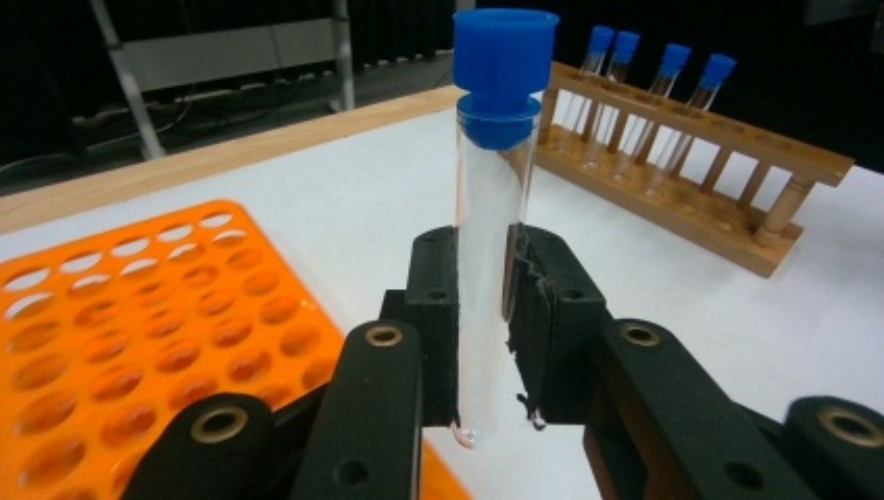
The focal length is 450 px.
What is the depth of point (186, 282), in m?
0.225
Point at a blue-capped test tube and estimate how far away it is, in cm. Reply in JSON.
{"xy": [720, 65], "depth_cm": 30.6}
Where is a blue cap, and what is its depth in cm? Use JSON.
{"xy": [676, 53], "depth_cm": 32.6}
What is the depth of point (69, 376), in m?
0.179
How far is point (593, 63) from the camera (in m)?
0.368
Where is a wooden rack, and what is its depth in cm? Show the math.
Location: (749, 234)
Edge pixels: (665, 226), (703, 111)
Size in the image = √((703 − 665)² + (226 − 111)²) = 121 px
Physical size ≈ 9.0 cm
Distance from the camera = focal length × physical size / size in the image = 450 × 9.0 / 121 = 33.5 cm
